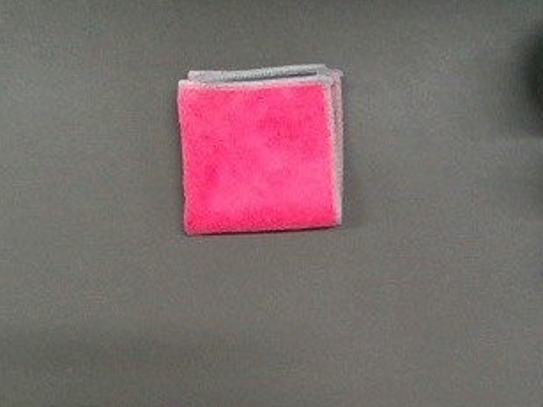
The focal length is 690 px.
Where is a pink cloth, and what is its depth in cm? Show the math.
Pixel: (264, 170)
Opposite edges: (258, 70), (266, 231)
Size in the image = √((266 - 258)² + (231 - 70)²) = 161 px
Physical size ≈ 12.1 cm
Distance = focal length × physical size / size in the image = 690 × 12.1 / 161 = 51.9 cm
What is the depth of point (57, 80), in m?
0.529
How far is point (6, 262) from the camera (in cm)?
55.5
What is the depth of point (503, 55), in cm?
51.2
